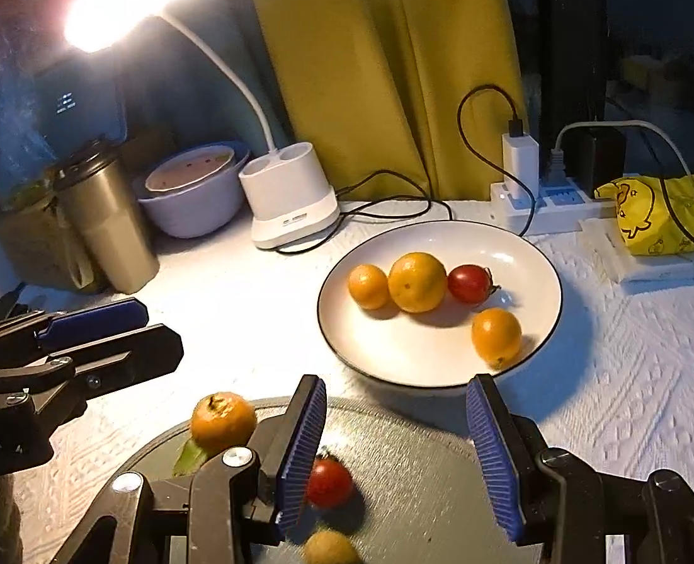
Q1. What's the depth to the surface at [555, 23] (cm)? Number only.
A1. 29.8

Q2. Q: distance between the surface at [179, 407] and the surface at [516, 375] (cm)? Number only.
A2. 24.7

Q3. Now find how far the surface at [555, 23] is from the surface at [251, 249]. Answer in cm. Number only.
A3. 41.6

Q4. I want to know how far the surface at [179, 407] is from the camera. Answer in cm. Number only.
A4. 27.0

